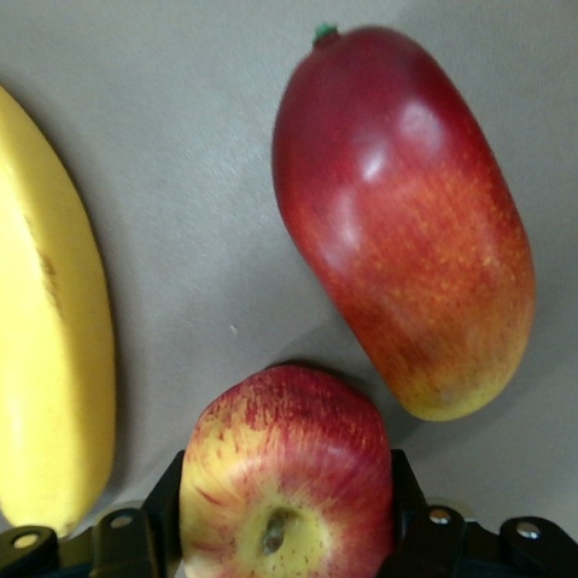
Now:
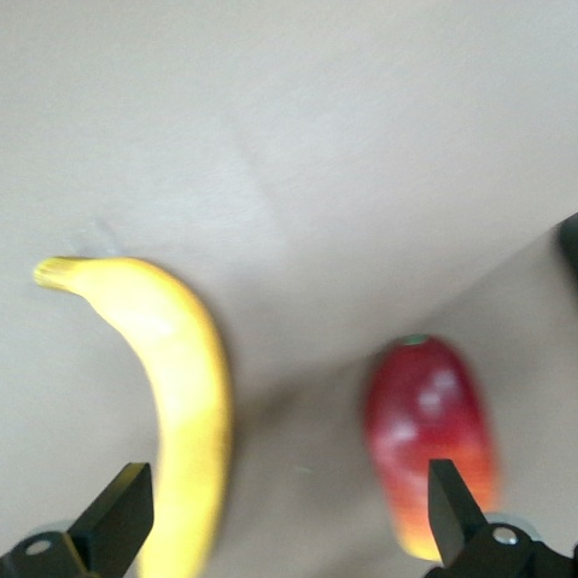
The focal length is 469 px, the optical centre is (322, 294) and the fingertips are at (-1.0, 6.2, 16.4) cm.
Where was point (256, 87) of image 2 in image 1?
out of view
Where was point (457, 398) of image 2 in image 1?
[435, 127]
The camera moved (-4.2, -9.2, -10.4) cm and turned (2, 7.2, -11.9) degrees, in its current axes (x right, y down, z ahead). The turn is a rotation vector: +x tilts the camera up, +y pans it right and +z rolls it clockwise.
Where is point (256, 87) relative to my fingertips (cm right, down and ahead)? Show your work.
Same point in image 1: out of view, so can't triangulate
Depth ≈ 25.2 cm
Right of the camera = (x − centre x) × depth ÷ focal length = (256 − 322) × 25.2 ÷ 469 = -3.5 cm
Down from the camera = (y − centre y) × depth ÷ focal length = (87 − 294) × 25.2 ÷ 469 = -11.1 cm
Offset = (right, down, depth) − fingertips = (-3.5, -11.1, 25.2) − (-1.0, 6.2, 16.4) = (-2.5, -17.3, 8.8) cm
If I closed now, would that point be between the fingertips? no
